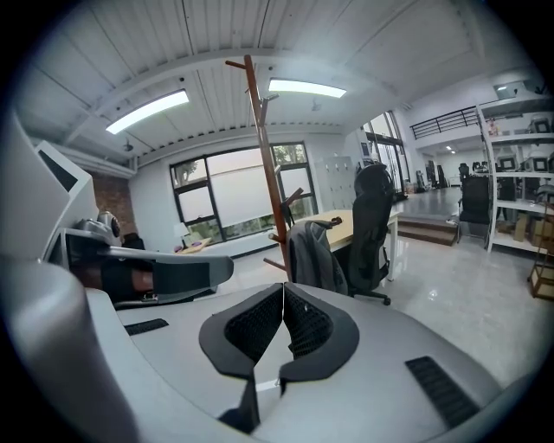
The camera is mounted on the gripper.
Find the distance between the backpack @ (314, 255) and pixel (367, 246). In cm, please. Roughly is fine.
62 centimeters
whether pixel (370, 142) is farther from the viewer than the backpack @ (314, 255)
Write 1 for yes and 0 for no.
1
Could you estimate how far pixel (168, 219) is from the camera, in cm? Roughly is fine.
237 centimeters
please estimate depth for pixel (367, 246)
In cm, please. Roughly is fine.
70 centimeters
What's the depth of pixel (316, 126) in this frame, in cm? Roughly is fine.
292 centimeters
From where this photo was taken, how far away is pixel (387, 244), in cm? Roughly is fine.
180 centimeters
